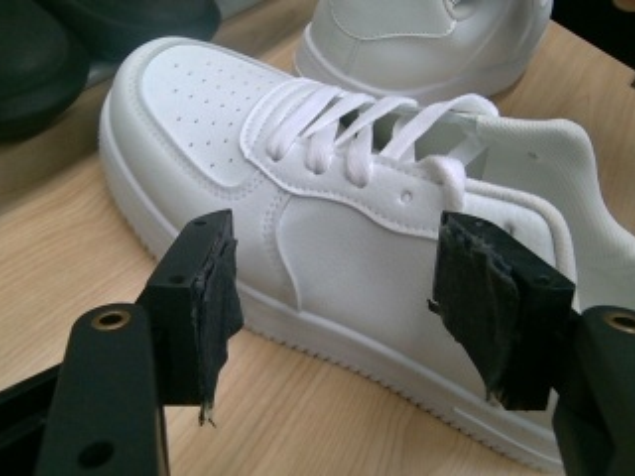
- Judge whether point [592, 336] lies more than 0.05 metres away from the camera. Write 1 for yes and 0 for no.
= 1
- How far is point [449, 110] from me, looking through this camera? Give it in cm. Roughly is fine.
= 16
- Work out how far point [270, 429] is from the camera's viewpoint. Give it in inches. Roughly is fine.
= 7
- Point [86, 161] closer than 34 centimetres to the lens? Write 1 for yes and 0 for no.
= 1
